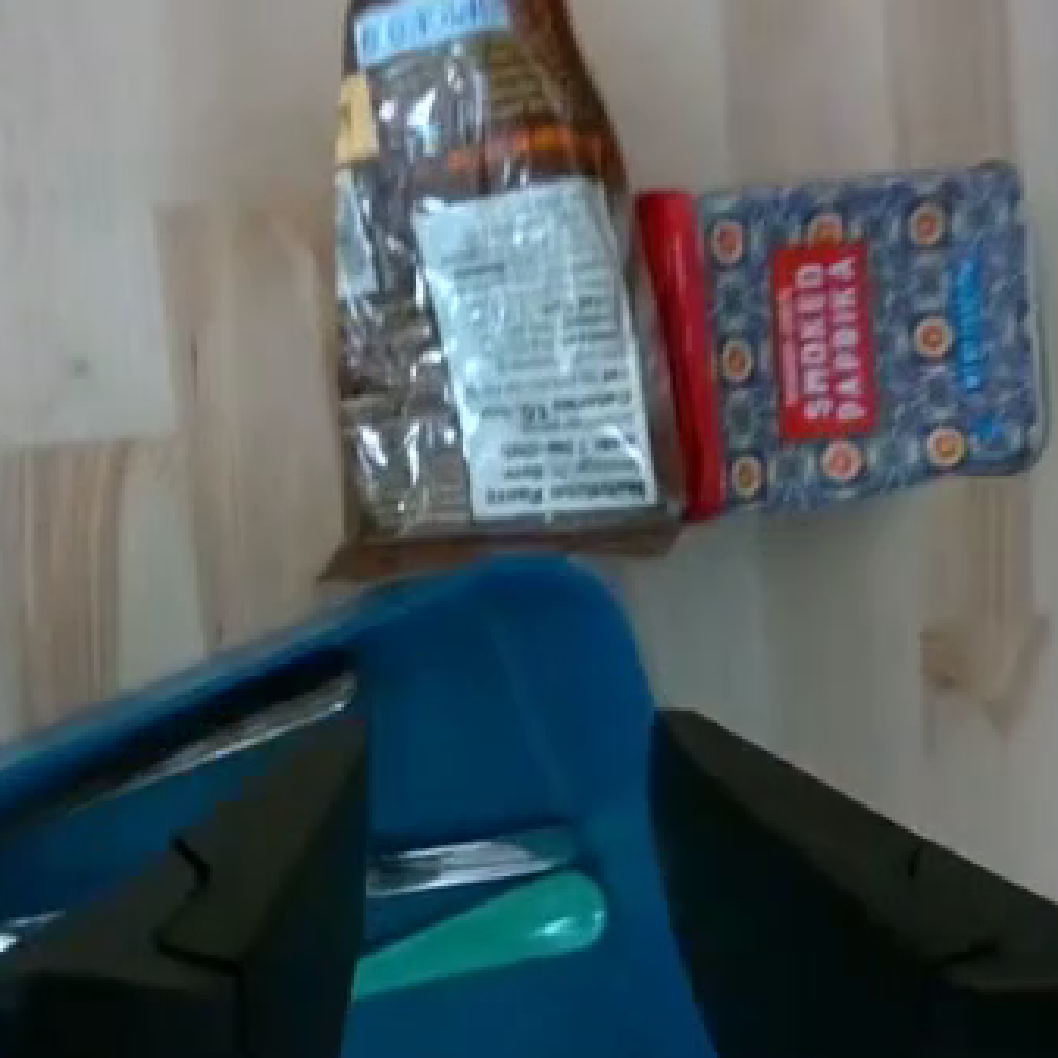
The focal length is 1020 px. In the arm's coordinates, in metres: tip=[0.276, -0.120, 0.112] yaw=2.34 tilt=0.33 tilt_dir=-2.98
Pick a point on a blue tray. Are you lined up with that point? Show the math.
Blue tray: pixel (489, 652)
Going straight down, the gripper lands at: (371, 619)
Offset right in the picture: about 0.027 m
Offset up in the picture: about -0.008 m
Picture right, in the arm's axes = (cos(yaw), sin(yaw)) = (cos(2.34), sin(2.34)) = (-0.696, 0.718)
Picture up, in the arm's axes = (-sin(yaw), cos(yaw)) = (-0.718, -0.696)
Move = offset right * picture right + offset up * picture up = 0.027 * (-0.696, 0.718) + (-0.008) * (-0.718, -0.696) = (-0.013, 0.025) m
Target = tip + move = (0.276, -0.120) + (-0.013, 0.025) = (0.263, -0.095) m
Length of the move = sqrt((-0.013)^2 + 0.025^2) = 0.028 m
Lined up (within 0.02 m)? 0.028 >= 0.02, so no
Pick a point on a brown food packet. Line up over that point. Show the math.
Brown food packet: pixel (502, 364)
Going straight down, the gripper lands at: (371, 619)
Offset right in the picture: about 0.021 m
Offset up in the picture: about 0.052 m
Picture right, in the arm's axes = (cos(yaw), sin(yaw)) = (cos(2.34), sin(2.34)) = (-0.696, 0.718)
Picture up, in the arm's axes = (-sin(yaw), cos(yaw)) = (-0.718, -0.696)
Move = offset right * picture right + offset up * picture up = 0.021 * (-0.696, 0.718) + 0.052 * (-0.718, -0.696) = (-0.052, -0.021) m
Target = tip + move = (0.276, -0.120) + (-0.052, -0.021) = (0.224, -0.141) m
Length of the move = sqrt((-0.052)^2 + (-0.021)^2) = 0.056 m
Lined up already (within 0.02 m)? 0.056 >= 0.02, so no
